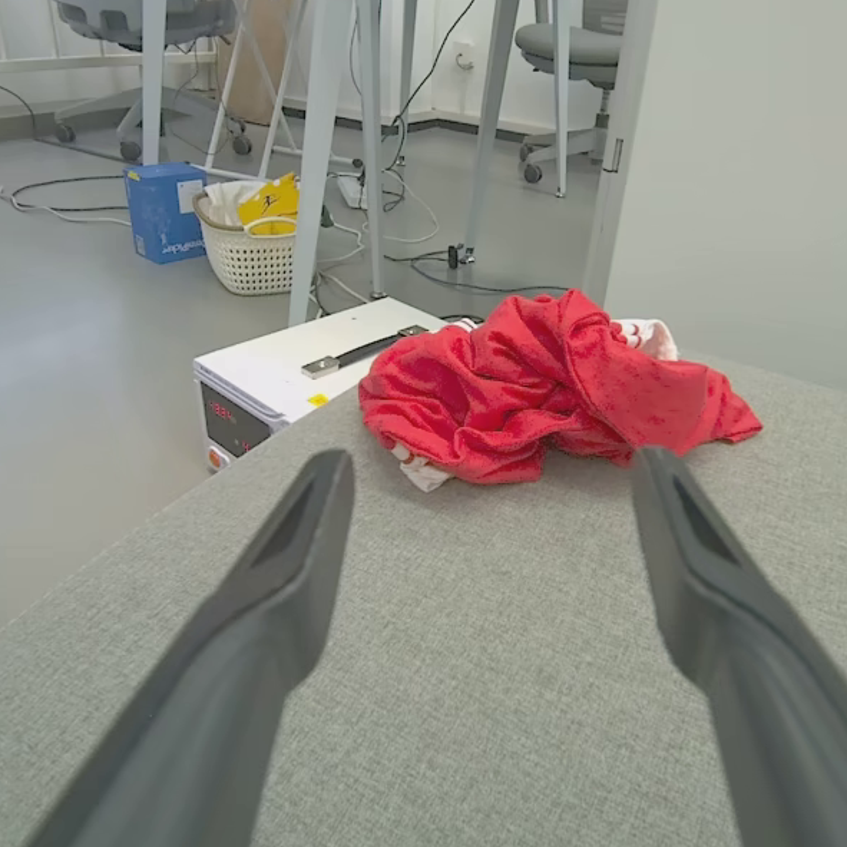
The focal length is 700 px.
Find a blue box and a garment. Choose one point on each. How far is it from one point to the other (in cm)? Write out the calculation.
Blue box: pixel (162, 185), depth ≈ 148.9 cm
Garment: pixel (571, 381), depth ≈ 32.4 cm
Difference in the image plane ≈ 85.2 cm
Depth difference = 148.9 - 32.4 = 116.5 cm
Total distance = √(difference in the image plane² + depth difference²) = √(85.2² + 116.5²) = 144.3 cm
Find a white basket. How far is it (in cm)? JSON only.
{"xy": [252, 257], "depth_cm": 142.3}
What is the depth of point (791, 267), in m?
0.686
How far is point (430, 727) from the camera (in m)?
0.244
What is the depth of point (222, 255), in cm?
143.0
